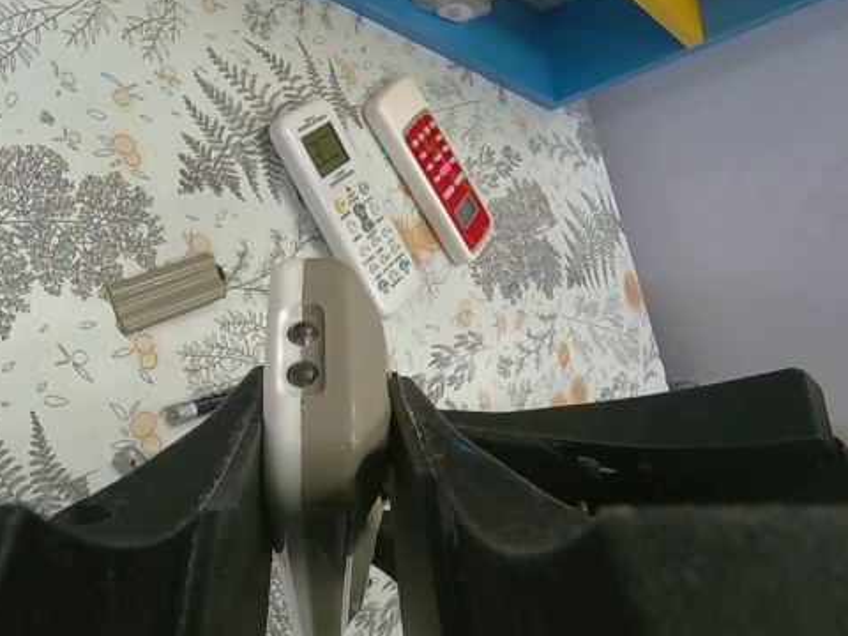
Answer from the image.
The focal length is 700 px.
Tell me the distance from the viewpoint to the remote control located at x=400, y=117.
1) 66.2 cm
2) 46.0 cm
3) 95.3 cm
2
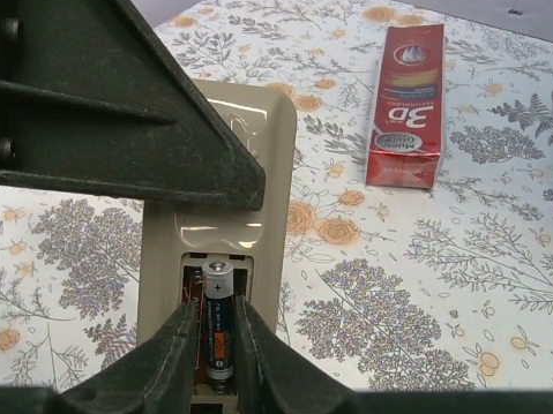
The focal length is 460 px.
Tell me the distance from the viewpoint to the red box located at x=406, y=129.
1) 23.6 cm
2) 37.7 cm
2
